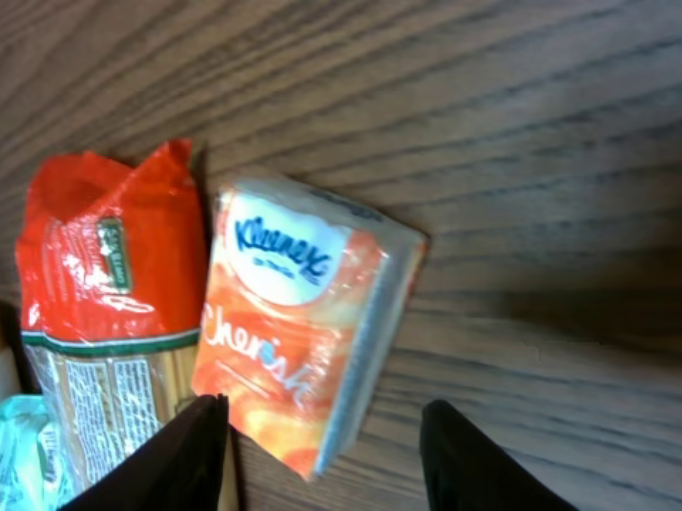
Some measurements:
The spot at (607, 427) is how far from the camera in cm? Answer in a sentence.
The depth is 11.0 centimeters.
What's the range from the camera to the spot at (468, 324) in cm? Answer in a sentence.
I'd estimate 12.2 centimeters.
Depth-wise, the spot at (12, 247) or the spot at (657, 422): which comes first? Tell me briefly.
Looks like the spot at (657, 422).
